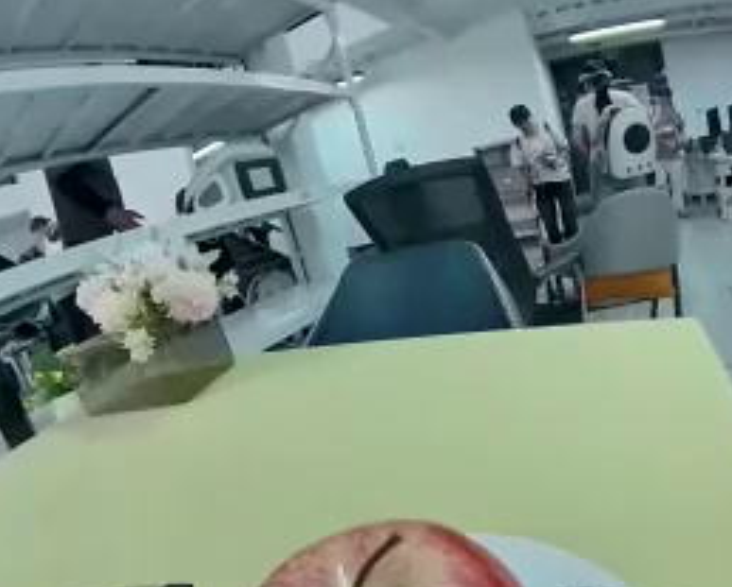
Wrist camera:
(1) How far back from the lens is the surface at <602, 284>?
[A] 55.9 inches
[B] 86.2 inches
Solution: [A]
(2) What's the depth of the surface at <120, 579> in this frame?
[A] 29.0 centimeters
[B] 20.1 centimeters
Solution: [B]
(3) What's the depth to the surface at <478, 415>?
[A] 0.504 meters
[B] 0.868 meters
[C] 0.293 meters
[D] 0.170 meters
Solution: [C]
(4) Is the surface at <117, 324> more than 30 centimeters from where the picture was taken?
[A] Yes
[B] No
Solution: [A]
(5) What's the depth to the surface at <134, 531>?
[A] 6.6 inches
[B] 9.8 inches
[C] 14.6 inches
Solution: [B]
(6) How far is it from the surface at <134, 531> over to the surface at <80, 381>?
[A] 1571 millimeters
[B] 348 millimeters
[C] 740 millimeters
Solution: [B]
